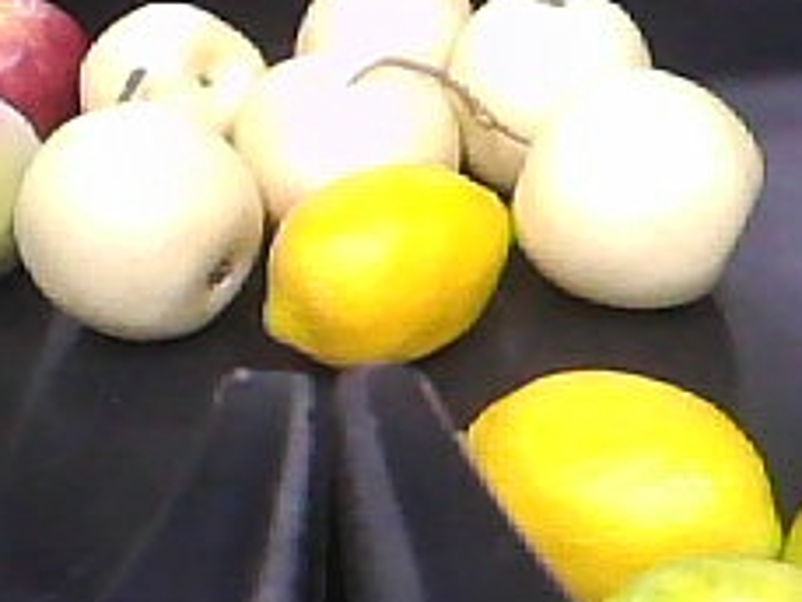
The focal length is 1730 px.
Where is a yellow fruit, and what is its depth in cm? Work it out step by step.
Position in the image: (383, 264)
Edge pixels: (267, 266), (502, 266)
Size in the image = 502 - 267 = 235 px
True size ≈ 7.9 cm
Depth = focal length * true size / size in the image = 1730 * 7.9 / 235 = 58.2 cm
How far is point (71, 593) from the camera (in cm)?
50.8
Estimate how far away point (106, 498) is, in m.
0.543
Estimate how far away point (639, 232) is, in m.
0.564
